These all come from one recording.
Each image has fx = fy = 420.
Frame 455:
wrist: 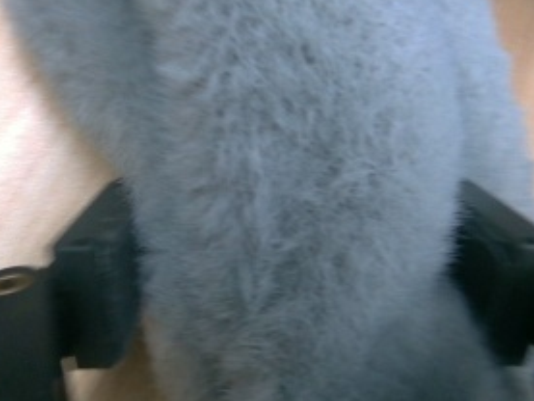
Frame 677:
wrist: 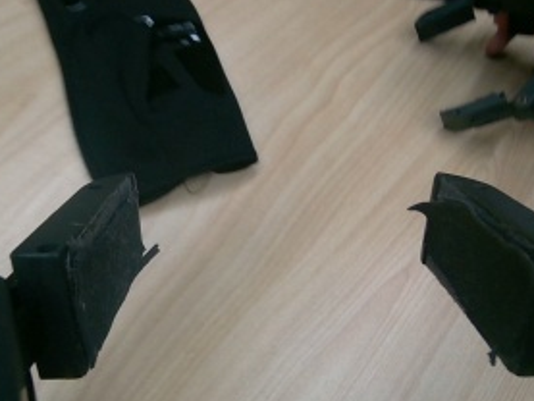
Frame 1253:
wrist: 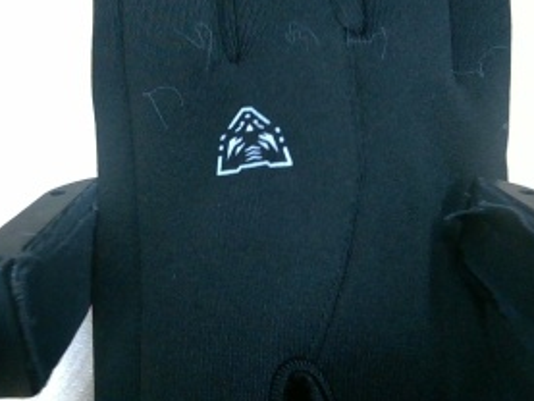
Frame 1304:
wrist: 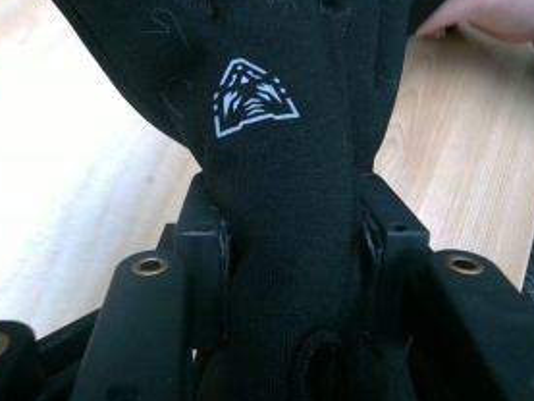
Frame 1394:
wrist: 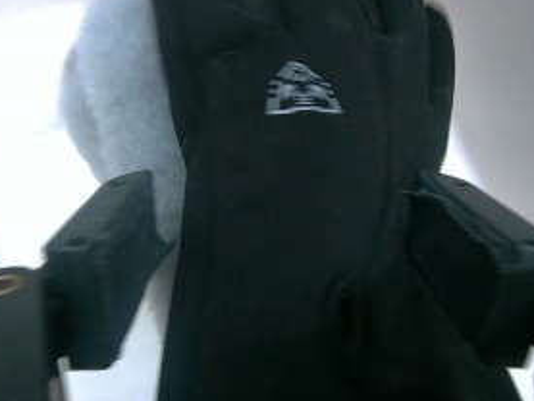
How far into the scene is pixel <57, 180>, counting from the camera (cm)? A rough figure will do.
approximately 18cm

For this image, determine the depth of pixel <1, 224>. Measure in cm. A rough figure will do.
approximately 17cm

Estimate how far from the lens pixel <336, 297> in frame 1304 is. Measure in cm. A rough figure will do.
approximately 8cm

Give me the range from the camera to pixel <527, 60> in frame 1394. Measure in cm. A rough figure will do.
approximately 21cm

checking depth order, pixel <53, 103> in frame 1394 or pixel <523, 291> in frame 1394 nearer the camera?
pixel <523, 291> in frame 1394

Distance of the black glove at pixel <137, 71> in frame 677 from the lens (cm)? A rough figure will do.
approximately 25cm

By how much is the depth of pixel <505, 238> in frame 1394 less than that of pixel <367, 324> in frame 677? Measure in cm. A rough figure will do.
16cm

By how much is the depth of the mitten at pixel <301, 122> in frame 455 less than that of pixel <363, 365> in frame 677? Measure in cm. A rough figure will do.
15cm

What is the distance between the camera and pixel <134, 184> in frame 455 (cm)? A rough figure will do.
approximately 8cm

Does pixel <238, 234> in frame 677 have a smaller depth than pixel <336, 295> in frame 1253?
nope

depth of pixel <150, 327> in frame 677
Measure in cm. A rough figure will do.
approximately 21cm

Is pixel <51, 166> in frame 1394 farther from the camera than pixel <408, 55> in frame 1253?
yep

